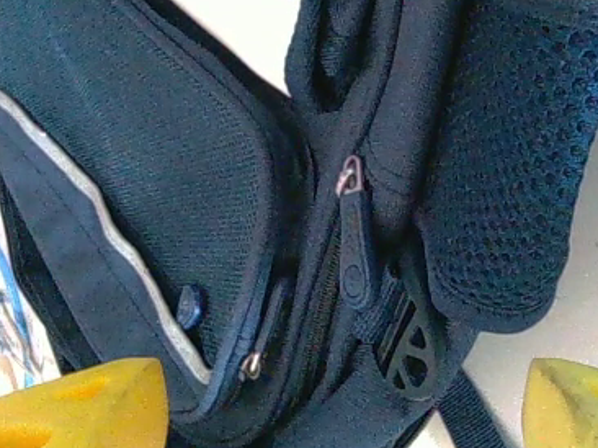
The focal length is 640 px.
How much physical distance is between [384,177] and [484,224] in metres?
0.030

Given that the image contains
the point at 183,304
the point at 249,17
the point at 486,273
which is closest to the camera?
the point at 486,273

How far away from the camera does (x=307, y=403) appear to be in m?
0.213

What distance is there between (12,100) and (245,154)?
210 millimetres

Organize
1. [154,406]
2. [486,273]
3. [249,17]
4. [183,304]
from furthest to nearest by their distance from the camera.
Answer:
[183,304] > [249,17] > [486,273] > [154,406]

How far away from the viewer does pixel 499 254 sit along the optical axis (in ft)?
0.440

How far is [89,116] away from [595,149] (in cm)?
20.8

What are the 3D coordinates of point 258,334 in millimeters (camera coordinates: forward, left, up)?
(223, 13, -37)

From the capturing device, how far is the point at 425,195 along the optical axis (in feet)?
0.498

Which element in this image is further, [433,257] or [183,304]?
[183,304]

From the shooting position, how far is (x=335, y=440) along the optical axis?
0.646ft

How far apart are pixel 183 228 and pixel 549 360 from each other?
0.172 metres

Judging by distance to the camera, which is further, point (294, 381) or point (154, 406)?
point (294, 381)

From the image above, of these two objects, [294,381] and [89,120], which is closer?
[294,381]

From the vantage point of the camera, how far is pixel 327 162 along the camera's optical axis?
0.182 metres

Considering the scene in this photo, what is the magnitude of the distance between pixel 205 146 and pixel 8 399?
0.478 feet

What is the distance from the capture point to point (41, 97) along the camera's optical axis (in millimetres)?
323

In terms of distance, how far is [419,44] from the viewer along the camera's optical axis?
13.7 cm

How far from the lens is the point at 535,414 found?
0.091 meters

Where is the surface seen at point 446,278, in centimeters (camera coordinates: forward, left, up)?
(14.4, -3.3, -1.2)

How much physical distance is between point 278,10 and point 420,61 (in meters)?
0.055

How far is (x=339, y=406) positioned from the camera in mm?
194

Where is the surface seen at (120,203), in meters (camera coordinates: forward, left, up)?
(0.278, 0.076, 0.009)
